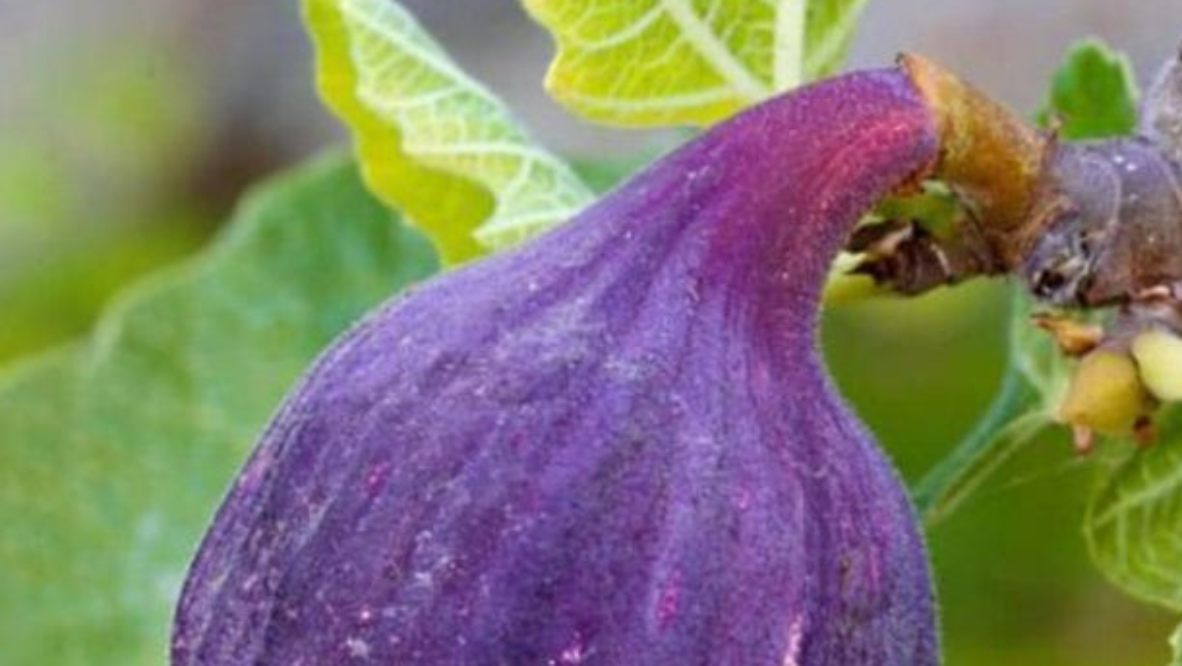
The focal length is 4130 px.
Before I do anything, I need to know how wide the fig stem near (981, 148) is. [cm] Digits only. 0.6
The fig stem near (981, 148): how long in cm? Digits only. 1.2
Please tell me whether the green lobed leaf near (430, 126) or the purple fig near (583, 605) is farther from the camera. green lobed leaf
